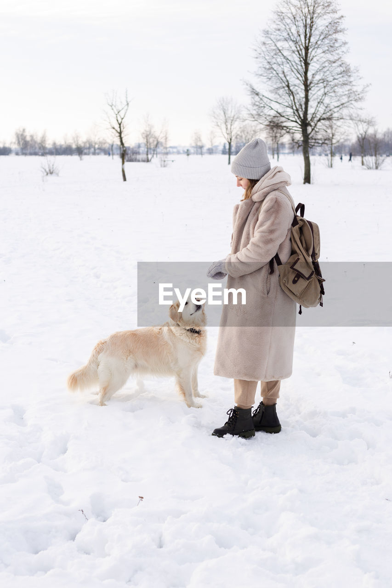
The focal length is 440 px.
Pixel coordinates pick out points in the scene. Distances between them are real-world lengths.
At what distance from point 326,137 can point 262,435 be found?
24.5m

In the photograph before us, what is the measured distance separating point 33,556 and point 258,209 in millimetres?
2537

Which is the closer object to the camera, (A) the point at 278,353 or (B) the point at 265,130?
(A) the point at 278,353

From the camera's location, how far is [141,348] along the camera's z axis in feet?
13.2

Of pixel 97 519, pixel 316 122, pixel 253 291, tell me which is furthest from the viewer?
pixel 316 122

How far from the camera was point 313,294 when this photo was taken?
317 cm

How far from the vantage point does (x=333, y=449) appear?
3359 mm

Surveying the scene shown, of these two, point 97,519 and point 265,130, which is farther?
point 265,130

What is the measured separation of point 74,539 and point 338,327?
4.88 meters

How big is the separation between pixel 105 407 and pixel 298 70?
25172 mm

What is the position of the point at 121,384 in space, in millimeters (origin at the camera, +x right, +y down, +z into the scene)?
(-690, 836, 4027)

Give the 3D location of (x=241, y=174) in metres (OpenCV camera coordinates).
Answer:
(0.34, -0.89, 3.26)

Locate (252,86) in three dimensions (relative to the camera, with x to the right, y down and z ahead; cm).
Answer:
(317, -1172, 2470)

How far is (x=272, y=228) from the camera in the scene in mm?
3086

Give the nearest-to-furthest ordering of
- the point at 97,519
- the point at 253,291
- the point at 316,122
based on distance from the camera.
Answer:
the point at 97,519
the point at 253,291
the point at 316,122

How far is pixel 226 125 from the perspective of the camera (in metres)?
49.5

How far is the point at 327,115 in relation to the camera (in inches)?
957

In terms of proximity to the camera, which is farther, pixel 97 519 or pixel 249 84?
pixel 249 84

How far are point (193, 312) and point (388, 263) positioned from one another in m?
6.19

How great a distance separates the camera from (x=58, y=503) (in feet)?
8.46

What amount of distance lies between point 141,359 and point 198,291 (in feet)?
2.70

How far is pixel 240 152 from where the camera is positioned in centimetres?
328

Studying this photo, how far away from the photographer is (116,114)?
2641 cm
